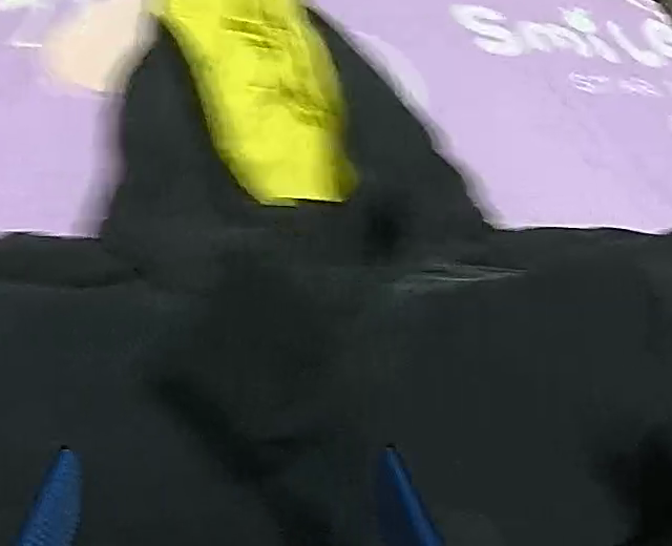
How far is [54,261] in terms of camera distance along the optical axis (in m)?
0.251

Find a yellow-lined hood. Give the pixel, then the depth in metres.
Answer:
[270,83], 0.350 metres

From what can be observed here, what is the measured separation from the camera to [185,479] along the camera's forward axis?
18.8cm

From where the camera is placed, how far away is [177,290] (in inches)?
9.63

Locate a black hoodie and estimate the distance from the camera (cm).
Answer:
(228, 335), 22.0 cm

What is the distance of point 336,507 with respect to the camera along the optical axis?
19.2cm

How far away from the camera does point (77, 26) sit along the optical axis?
41.9 centimetres

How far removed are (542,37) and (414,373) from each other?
1.249 ft

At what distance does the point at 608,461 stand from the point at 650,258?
0.386ft

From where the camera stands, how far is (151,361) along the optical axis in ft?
0.692

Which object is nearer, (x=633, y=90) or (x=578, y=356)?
(x=578, y=356)

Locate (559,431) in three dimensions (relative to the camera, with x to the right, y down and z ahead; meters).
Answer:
(0.087, 0.059, 0.233)

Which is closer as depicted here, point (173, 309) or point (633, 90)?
point (173, 309)

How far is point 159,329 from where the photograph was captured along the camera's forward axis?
21.9 centimetres

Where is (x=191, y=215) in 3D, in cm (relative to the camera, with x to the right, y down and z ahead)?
(-6.4, -2.6, 28.1)

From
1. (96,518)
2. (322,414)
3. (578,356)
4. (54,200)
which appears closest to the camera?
(96,518)

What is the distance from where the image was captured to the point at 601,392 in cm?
24.5

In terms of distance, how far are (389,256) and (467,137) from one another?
5.58 inches

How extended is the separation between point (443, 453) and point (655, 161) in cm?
29.8
